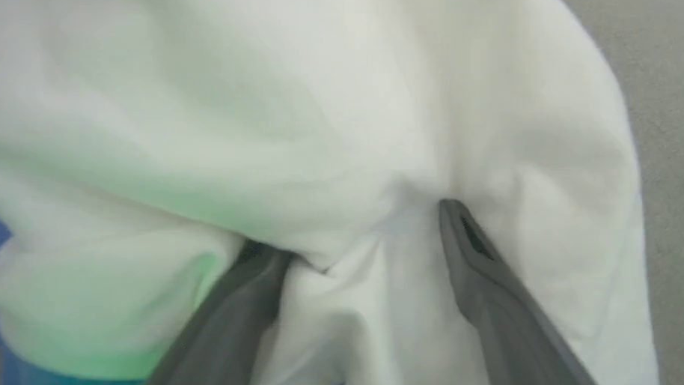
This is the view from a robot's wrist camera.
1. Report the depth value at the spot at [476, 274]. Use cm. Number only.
7.6
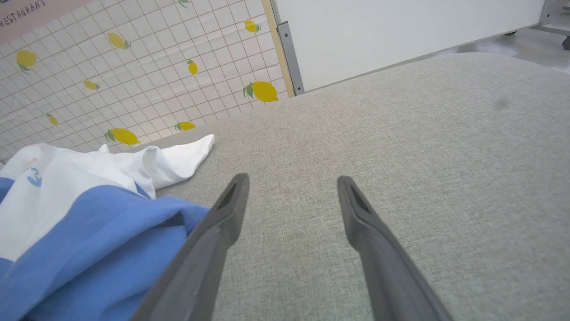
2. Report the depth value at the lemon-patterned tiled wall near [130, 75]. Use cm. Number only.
74.0
